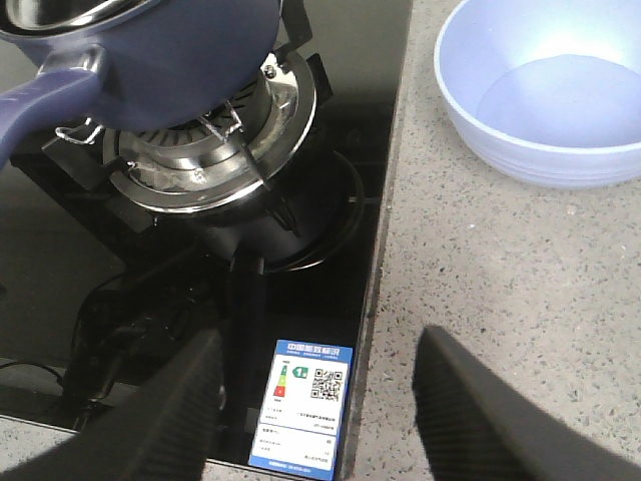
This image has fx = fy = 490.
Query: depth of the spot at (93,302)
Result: 340 mm
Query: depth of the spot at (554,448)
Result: 68 mm
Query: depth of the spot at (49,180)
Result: 422 mm
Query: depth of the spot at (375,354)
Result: 277 mm
